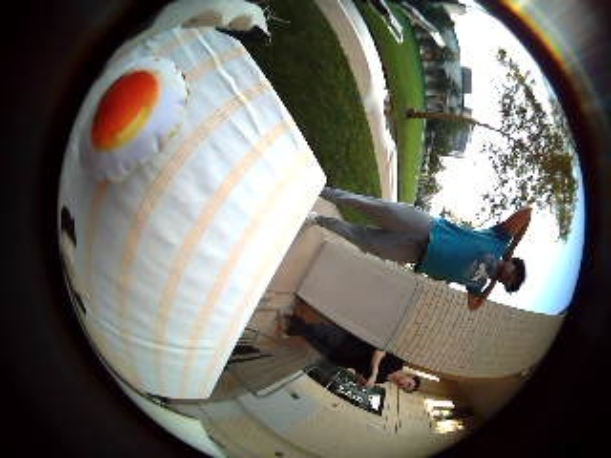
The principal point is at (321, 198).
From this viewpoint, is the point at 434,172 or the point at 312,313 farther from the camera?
the point at 434,172

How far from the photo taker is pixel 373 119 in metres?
2.056

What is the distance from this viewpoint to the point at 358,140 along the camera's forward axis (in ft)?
6.073

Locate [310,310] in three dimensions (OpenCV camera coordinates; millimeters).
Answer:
(-113, 1285, 1637)

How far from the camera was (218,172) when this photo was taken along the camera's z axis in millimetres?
138

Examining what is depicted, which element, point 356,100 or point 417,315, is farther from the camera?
point 356,100

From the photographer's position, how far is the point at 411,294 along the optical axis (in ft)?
3.626

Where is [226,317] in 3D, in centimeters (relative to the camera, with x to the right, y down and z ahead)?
(-15.5, 17.8, 17.5)

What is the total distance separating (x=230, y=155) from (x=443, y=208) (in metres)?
6.405

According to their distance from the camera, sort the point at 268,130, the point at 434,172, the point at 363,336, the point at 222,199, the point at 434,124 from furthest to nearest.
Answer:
the point at 434,172 → the point at 434,124 → the point at 363,336 → the point at 268,130 → the point at 222,199

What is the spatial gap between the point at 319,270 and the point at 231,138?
1.729 metres

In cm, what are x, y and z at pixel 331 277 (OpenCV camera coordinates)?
(14.2, 76.6, 156.4)

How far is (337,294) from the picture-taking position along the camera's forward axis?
1.437 m

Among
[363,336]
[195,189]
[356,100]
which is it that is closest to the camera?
[195,189]

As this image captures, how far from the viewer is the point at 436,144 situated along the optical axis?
13.176ft

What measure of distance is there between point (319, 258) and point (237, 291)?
163.0 cm

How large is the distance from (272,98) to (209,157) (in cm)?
11.5

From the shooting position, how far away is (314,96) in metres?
1.078

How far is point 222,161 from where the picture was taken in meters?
0.138

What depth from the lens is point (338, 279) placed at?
59.77 inches

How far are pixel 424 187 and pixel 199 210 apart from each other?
655.1 centimetres

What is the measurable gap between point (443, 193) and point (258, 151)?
21.235 feet

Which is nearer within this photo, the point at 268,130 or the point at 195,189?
the point at 195,189
